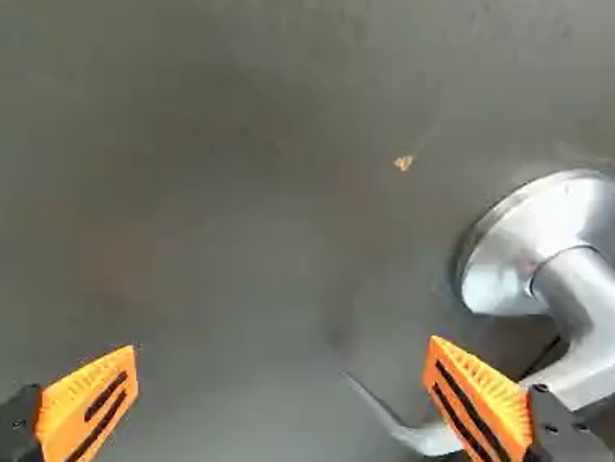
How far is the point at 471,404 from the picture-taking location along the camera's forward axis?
0.14 meters

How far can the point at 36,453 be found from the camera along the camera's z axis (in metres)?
0.10

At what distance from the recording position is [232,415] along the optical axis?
0.773ft

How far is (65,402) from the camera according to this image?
4.83 inches

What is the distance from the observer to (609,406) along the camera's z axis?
22.6cm

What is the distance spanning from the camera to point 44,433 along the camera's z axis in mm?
109

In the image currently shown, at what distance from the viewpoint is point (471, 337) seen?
0.24 m

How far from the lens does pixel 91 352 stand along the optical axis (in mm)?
176

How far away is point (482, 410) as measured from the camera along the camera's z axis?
0.444ft
